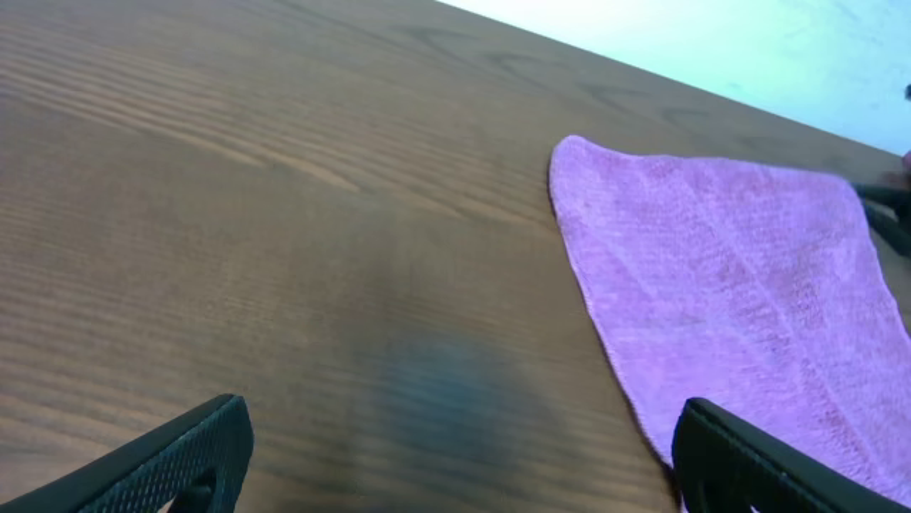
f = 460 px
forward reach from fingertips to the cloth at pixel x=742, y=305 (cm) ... 22.4
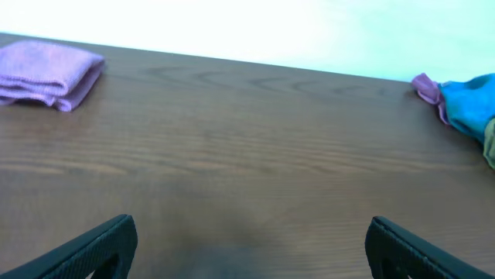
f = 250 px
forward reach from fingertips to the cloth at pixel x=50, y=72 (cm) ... 26.0
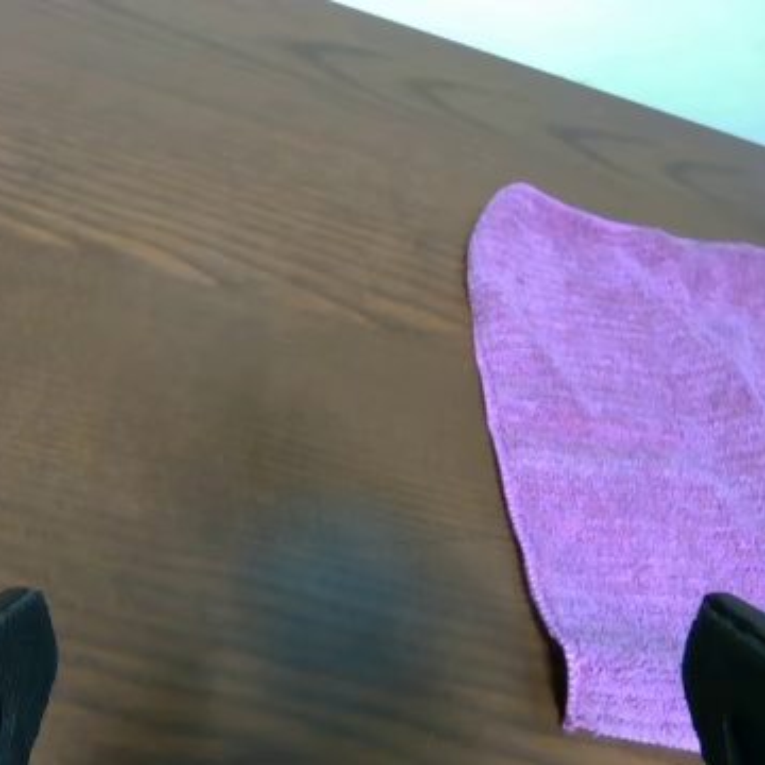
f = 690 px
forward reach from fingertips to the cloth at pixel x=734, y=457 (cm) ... 20.3
